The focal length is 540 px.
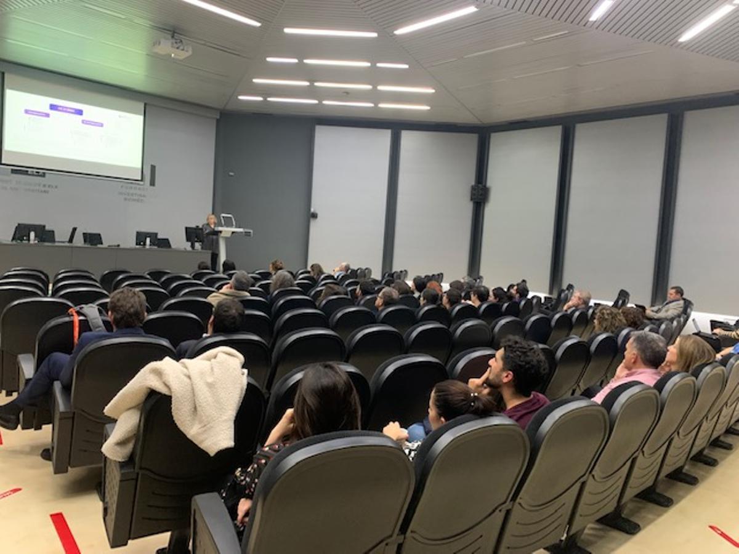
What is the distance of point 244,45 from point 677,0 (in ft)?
21.9

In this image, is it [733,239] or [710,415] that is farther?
[733,239]

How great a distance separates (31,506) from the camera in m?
2.64

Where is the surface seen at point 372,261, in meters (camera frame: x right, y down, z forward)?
(0.08, -0.44, 15.16)

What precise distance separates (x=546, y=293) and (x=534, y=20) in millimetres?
7416

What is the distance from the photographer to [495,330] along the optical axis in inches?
189

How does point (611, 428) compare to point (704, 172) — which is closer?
point (611, 428)

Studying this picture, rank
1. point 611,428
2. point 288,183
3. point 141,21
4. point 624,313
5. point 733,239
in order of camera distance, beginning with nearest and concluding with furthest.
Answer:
point 611,428, point 624,313, point 141,21, point 733,239, point 288,183

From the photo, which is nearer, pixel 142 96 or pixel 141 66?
pixel 141 66

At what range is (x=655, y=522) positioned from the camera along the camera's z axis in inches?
118

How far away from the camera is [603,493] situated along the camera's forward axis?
2.50 meters

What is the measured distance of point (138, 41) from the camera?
9.46 metres

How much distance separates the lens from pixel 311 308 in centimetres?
513

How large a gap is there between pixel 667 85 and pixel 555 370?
8702mm

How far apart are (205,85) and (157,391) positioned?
1176cm

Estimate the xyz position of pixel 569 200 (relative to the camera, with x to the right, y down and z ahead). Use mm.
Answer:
(4901, -1874, 13109)

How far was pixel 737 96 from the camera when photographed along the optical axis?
10.3 meters

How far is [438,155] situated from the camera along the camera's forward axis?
15.0m

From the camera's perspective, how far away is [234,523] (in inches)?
67.5

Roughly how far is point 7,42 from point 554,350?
37.0ft

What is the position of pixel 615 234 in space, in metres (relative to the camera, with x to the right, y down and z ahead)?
(5.61, -0.98, 12.23)

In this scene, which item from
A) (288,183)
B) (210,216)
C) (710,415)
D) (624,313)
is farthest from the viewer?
(288,183)

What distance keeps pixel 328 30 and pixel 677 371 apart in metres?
7.61
